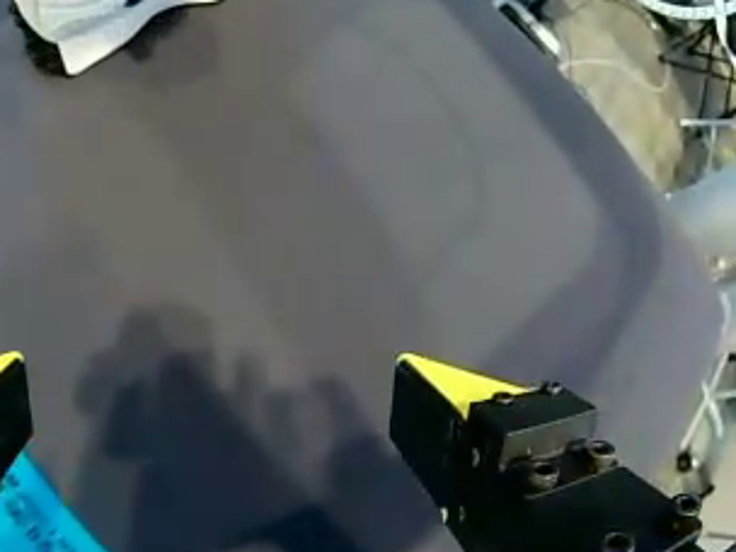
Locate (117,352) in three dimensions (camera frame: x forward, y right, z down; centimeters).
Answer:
(34.1, -17.8, 6.2)

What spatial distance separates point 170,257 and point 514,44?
16.99 inches

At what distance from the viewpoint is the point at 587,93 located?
165.4cm

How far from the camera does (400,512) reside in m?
0.392

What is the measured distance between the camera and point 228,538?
34.5 cm

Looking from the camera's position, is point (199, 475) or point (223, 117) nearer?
point (199, 475)

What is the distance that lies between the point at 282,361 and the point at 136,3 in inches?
12.48

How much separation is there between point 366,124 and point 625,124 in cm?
164.8

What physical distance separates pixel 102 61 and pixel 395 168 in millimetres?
276

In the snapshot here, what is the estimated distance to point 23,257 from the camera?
1.066 ft

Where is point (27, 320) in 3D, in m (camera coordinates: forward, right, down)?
(0.320, -0.246, 0.044)

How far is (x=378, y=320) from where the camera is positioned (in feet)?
1.352

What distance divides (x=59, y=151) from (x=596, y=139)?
0.552 metres

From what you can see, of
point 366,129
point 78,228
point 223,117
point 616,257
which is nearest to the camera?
point 78,228

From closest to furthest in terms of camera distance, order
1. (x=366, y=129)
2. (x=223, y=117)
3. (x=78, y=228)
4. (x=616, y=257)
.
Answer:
1. (x=78, y=228)
2. (x=223, y=117)
3. (x=366, y=129)
4. (x=616, y=257)

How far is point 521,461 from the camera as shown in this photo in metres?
0.080

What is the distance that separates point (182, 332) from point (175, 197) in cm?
10.7

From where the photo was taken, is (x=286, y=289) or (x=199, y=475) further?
(x=286, y=289)

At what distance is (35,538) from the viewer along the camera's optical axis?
23.1cm

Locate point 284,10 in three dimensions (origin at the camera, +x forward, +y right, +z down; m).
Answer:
(0.438, -0.071, -0.252)

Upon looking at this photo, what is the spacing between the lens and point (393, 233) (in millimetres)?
430

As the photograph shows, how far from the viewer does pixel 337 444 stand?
1.262 ft
